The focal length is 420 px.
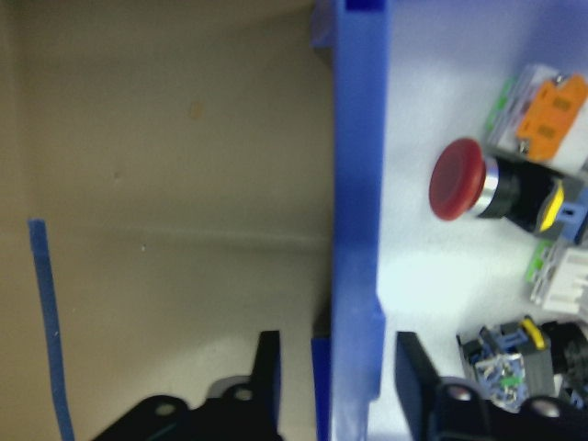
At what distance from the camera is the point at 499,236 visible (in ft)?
0.69

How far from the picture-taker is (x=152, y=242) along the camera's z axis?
0.731 ft

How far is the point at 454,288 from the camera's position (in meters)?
0.22

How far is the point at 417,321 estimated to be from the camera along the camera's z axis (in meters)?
0.22

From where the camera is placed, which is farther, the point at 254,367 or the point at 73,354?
the point at 73,354

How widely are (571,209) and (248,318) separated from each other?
16.5 cm

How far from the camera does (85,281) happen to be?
0.750 feet

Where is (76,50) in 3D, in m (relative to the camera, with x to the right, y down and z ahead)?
(-0.103, -0.080, 0.198)

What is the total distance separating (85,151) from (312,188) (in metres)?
0.11

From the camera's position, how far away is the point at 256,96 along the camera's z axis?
205mm

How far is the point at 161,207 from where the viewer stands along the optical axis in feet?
0.72

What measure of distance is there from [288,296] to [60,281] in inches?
4.84

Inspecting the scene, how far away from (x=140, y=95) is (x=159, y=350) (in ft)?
0.46

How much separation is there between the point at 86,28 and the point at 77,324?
6.07 inches

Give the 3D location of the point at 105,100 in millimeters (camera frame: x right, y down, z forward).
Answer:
(-93, -58, 204)

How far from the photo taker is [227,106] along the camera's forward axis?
206 millimetres

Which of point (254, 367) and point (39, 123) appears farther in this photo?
point (39, 123)

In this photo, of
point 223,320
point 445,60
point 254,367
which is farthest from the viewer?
point 223,320

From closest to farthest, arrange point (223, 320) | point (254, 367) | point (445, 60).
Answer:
point (254, 367)
point (445, 60)
point (223, 320)

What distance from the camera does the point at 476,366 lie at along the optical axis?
0.21 meters

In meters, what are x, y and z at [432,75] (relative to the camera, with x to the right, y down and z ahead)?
(0.061, -0.066, 0.194)

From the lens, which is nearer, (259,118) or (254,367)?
(254,367)

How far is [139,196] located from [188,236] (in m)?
0.03
